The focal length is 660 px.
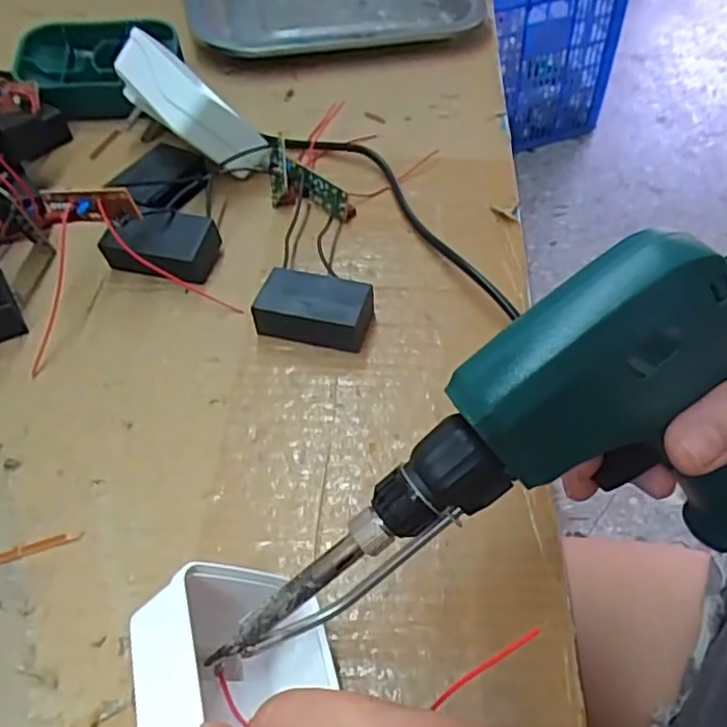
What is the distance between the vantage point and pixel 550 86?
6.077ft

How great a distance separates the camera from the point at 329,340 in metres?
0.299

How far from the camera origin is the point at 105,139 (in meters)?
0.416

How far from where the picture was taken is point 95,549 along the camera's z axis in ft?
0.799

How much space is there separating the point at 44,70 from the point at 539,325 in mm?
400

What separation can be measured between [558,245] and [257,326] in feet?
4.676

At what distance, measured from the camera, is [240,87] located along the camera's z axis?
45.5 cm

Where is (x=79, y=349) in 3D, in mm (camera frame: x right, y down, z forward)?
(-126, -6, 310)

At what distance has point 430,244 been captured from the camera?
0.341 meters

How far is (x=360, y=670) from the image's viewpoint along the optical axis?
0.209 meters

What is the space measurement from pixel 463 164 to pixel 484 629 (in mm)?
274

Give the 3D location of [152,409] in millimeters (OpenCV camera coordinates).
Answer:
(-87, 20, 285)

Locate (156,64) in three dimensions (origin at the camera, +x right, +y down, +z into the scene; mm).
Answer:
(-108, -158, 370)

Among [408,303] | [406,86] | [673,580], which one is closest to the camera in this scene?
[408,303]

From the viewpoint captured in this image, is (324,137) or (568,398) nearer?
(568,398)

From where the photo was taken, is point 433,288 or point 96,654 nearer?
point 96,654

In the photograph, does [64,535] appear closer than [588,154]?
Yes

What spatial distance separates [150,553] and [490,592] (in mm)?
122

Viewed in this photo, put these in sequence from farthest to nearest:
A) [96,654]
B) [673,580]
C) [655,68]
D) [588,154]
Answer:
[655,68]
[588,154]
[673,580]
[96,654]

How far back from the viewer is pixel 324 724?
0.133m

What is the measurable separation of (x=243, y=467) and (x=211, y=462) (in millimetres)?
13

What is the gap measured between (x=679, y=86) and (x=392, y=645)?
256.3 cm

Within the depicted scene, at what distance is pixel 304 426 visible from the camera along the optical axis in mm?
274
